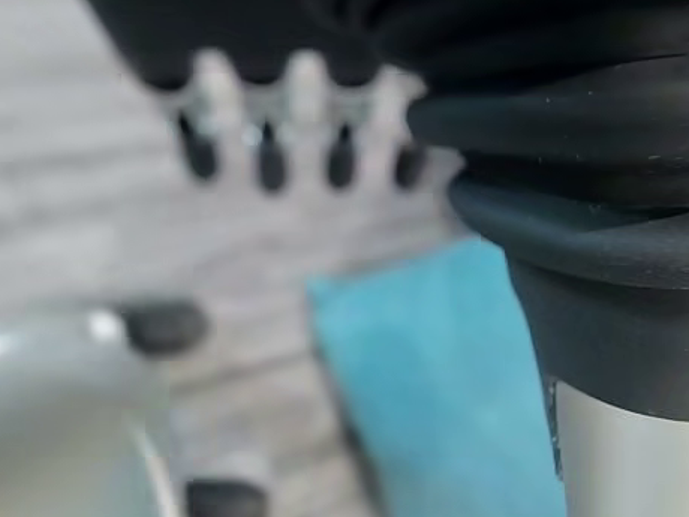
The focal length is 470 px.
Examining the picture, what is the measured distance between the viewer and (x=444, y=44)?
7.0cm

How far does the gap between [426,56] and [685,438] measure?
7.5 centimetres

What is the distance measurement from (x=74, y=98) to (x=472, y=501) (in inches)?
26.34

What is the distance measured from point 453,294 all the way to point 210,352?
28.7 centimetres

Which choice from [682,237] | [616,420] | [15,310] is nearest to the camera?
[682,237]

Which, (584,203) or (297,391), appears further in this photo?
(297,391)

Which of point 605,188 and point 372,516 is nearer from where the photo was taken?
point 605,188

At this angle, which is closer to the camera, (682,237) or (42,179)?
(682,237)

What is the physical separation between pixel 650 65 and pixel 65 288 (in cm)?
58.1

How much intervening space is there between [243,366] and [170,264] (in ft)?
0.496

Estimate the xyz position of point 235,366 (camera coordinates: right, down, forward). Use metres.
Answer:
(-0.129, 0.128, 0.547)

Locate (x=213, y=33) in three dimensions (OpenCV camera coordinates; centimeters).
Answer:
(-2.5, -4.2, 8.8)

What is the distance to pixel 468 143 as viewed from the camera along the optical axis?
74 millimetres

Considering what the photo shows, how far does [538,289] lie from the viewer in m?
0.085

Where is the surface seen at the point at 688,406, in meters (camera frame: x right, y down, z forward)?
(0.055, 0.024, 0.077)

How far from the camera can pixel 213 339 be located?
547 mm

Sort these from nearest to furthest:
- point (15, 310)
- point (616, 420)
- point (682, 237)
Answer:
1. point (682, 237)
2. point (616, 420)
3. point (15, 310)

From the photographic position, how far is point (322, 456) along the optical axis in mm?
542

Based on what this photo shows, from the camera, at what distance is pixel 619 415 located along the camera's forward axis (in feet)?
0.277

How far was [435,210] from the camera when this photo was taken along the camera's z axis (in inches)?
27.06

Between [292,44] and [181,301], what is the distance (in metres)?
0.499

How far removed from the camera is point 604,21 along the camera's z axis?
0.057 meters

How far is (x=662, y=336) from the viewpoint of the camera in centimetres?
7.4
